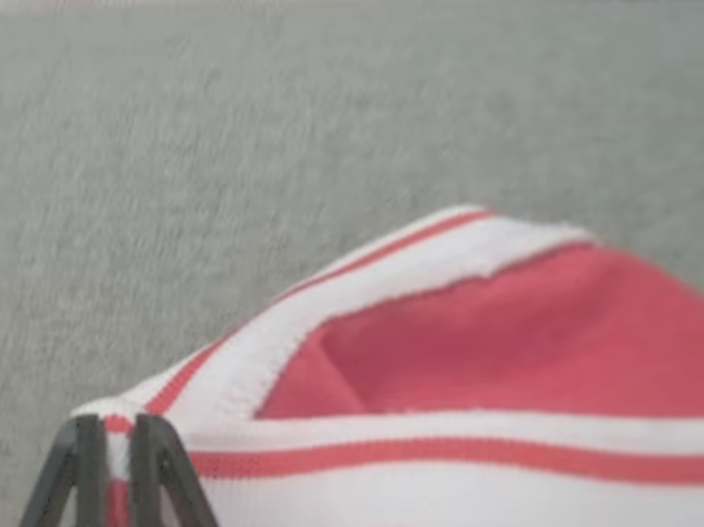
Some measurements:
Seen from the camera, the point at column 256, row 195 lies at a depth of 18 cm.
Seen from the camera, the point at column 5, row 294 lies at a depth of 16 cm.
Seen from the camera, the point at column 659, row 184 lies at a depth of 18 cm.
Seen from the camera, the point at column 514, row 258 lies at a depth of 15 cm.
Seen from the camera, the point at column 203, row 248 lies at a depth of 17 cm.
